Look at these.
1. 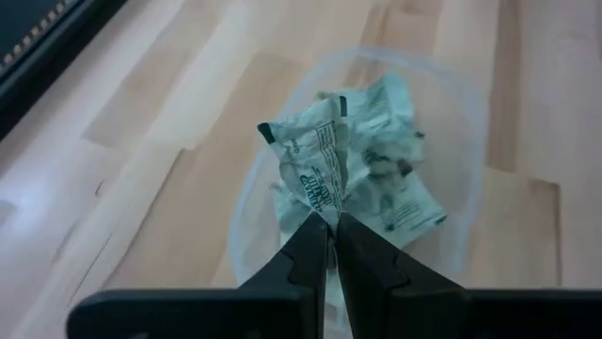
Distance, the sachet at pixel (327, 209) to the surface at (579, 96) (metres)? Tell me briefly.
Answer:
Close to 0.222 meters.
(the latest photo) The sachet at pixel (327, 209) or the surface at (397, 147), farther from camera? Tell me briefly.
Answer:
The surface at (397, 147) sits farther back.
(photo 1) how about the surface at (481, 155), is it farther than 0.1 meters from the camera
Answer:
Yes.
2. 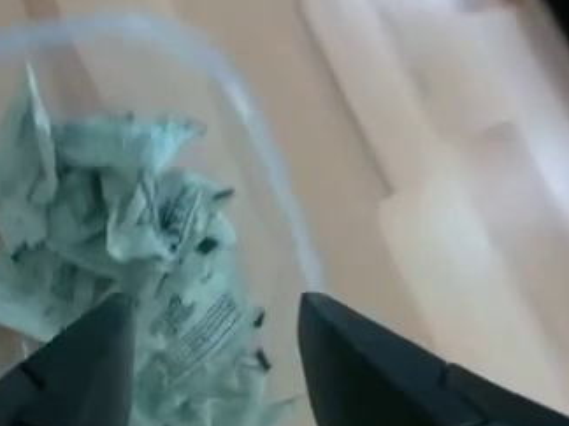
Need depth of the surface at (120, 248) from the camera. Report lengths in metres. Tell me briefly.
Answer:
Approximately 0.143 meters.
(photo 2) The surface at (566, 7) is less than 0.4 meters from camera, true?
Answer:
Yes.
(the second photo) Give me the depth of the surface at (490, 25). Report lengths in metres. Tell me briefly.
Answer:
Maybe 0.288 meters.
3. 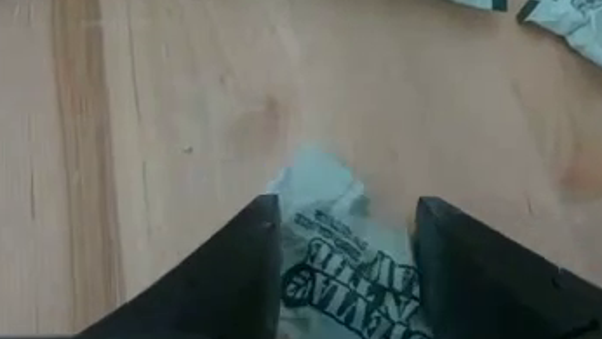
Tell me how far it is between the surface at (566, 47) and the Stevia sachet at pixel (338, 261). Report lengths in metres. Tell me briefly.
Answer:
~0.072 meters
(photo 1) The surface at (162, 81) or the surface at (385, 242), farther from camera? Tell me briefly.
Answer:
The farther one is the surface at (162, 81).
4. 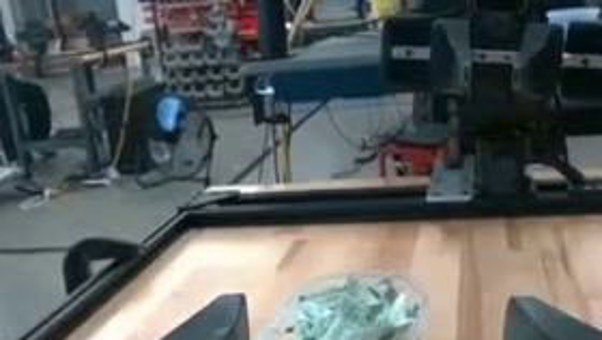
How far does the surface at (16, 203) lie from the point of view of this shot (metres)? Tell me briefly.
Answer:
Around 3.317 meters.
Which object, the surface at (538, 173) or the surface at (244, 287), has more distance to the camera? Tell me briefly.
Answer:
The surface at (538, 173) is deeper.
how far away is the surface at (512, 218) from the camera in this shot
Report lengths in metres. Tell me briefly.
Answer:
I'd say 0.554 meters.
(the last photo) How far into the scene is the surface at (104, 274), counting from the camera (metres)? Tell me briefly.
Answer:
It's about 0.540 meters away.
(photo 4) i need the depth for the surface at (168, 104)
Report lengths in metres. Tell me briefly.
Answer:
The camera is 3.513 meters from the surface at (168, 104).
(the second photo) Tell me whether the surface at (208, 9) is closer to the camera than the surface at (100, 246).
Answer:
No.
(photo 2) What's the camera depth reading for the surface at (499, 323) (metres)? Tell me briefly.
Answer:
0.236 meters, roughly.
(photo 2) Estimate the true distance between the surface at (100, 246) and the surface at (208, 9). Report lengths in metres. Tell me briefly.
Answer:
Around 0.122 meters.
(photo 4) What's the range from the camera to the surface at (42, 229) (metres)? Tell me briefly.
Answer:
Looks like 2.956 meters.
